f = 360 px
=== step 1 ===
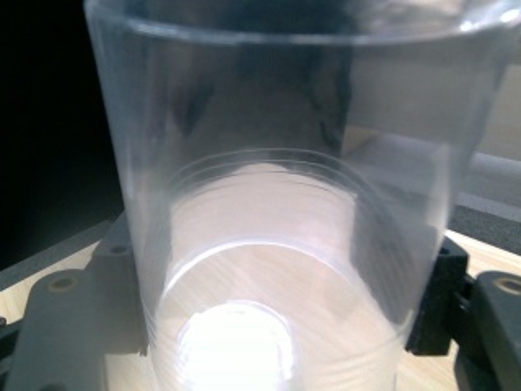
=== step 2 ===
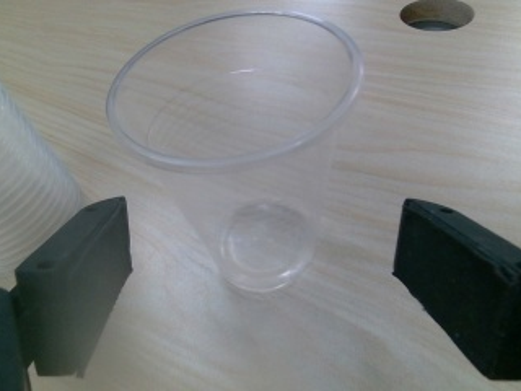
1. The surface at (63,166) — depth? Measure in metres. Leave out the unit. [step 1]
0.760
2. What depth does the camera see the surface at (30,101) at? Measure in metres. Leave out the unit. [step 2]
0.271
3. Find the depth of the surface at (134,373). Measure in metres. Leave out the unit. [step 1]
0.325
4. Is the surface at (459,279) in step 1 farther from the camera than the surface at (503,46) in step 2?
no
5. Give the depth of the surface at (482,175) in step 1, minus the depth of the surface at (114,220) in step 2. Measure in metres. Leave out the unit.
1.585
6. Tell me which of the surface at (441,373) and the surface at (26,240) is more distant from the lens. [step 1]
surface at (26,240)
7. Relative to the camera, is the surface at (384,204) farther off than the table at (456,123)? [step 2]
no
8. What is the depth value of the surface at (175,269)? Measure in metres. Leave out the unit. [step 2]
0.165
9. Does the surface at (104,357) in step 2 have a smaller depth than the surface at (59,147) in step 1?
yes
